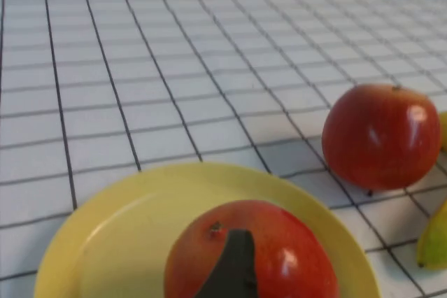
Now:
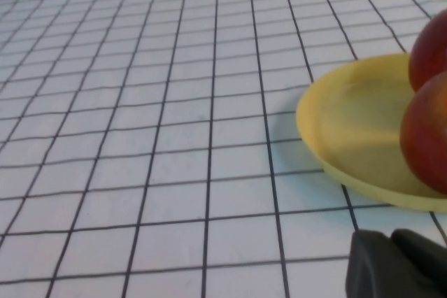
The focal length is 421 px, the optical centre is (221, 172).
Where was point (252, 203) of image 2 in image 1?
out of view
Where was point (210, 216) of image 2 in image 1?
out of view
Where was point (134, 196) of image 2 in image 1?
out of view
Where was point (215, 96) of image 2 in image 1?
out of view
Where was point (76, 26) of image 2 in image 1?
out of view
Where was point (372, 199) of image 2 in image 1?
out of view
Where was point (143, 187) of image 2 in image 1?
out of view
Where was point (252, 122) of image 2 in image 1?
out of view
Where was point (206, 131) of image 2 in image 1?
out of view
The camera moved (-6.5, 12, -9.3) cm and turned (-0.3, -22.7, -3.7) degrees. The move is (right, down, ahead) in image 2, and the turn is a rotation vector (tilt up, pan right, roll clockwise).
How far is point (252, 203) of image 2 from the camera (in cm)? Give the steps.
Same point in image 1: out of view, so can't triangulate
Depth by eye: about 30.3 cm
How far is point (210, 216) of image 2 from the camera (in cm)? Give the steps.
Same point in image 1: out of view, so can't triangulate
Depth by eye: about 30.0 cm
